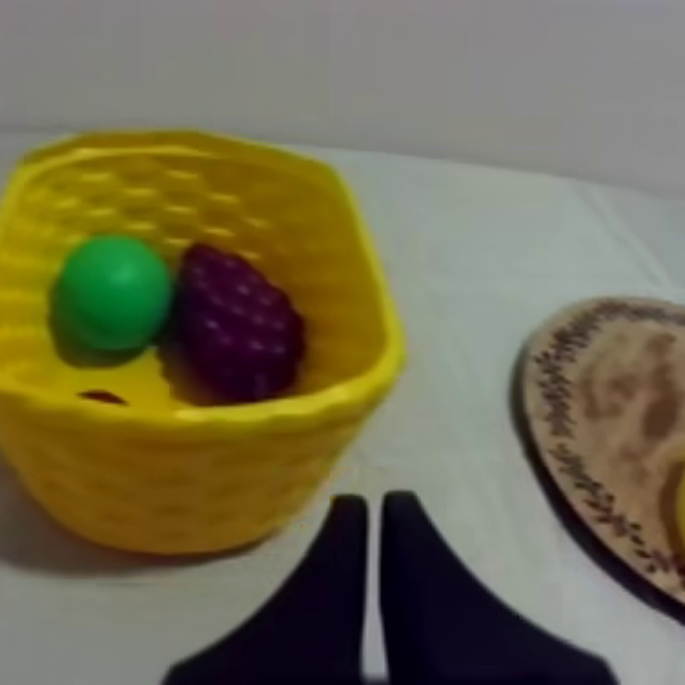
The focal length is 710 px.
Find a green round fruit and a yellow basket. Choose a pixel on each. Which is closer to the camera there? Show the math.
Green round fruit: at (112, 292), depth ≈ 35.5 cm
Yellow basket: at (175, 463), depth ≈ 23.6 cm
Comparison: 23.6 < 35.5
Answer: yellow basket
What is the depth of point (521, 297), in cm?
51.4
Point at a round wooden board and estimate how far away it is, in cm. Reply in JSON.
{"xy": [647, 392], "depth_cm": 43.9}
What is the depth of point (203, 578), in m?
0.294
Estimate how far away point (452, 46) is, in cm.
61.0
